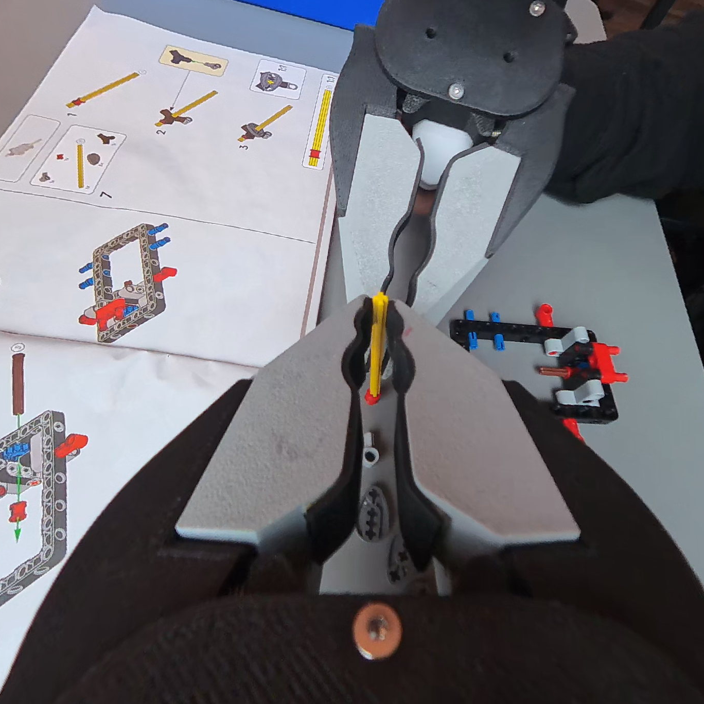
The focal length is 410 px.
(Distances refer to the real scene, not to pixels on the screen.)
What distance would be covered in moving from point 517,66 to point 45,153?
0.26 meters

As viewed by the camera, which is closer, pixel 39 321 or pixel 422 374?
pixel 422 374

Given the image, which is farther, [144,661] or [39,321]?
[39,321]

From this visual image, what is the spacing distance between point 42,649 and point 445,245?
0.15 m

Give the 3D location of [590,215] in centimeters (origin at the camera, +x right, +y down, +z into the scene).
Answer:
(18.5, -10.5, 30.0)

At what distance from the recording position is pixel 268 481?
7.4cm

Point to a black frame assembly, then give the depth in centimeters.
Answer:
(566,361), 22.9 centimeters

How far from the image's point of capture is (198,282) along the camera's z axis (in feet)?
0.74

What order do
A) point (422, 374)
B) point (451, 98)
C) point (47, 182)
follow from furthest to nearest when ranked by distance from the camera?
point (47, 182)
point (451, 98)
point (422, 374)

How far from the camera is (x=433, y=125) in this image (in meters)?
0.17

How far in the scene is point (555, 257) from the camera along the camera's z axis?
0.27m

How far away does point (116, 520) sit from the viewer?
0.07 m

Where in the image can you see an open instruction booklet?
(101,222)

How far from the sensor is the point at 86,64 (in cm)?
28.9

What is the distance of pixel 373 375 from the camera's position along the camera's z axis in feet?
0.57

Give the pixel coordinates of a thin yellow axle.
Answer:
(376, 345)

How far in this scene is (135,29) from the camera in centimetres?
31.1

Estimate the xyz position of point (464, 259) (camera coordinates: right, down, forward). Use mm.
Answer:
(46, -37, 159)

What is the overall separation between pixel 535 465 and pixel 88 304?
0.22m

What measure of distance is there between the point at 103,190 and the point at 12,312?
3.34 inches
